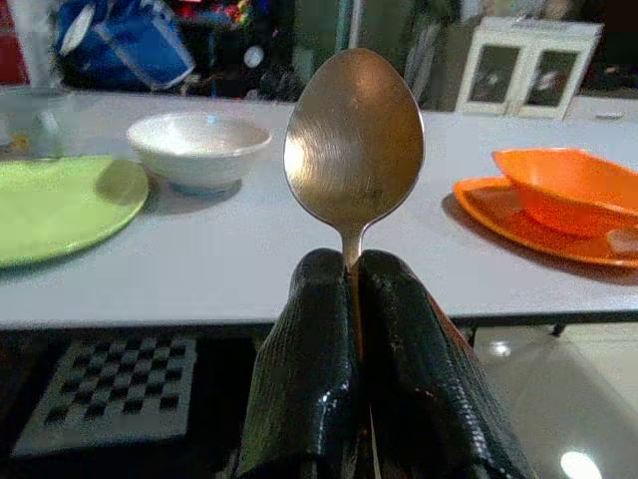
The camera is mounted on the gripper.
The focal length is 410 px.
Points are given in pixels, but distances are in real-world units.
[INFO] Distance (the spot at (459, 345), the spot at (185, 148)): 47.7 cm.
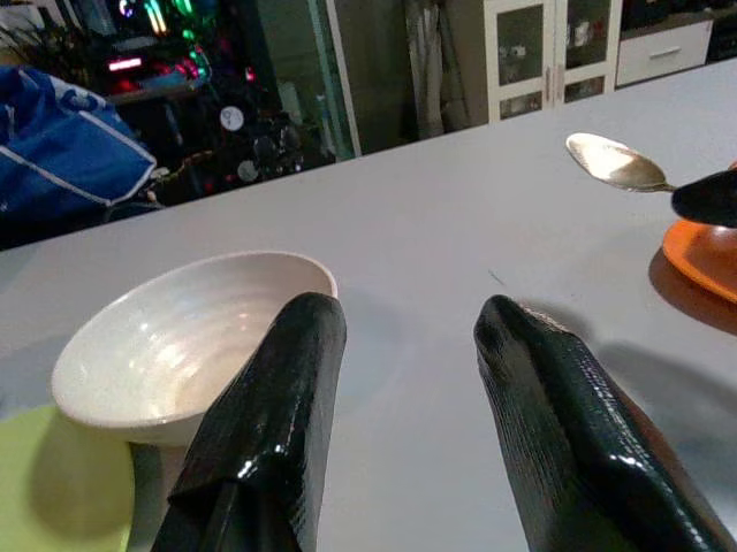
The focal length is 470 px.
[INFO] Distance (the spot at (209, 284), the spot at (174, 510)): 29.1 cm.
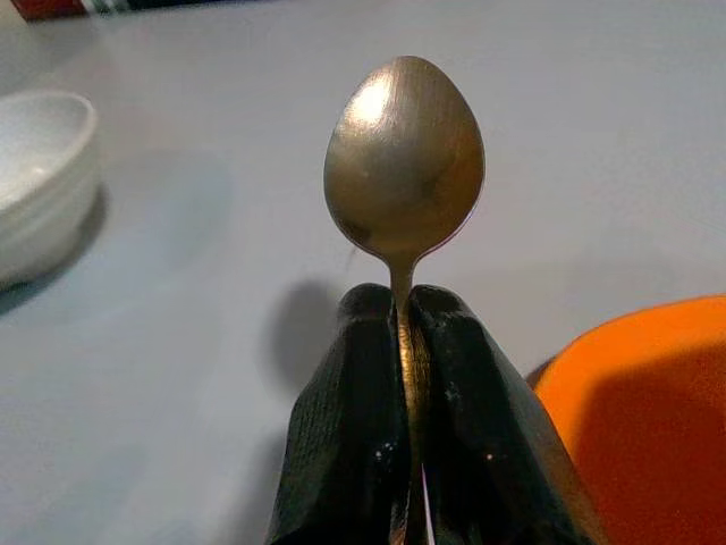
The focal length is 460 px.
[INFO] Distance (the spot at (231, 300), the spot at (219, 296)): 0.8 cm.
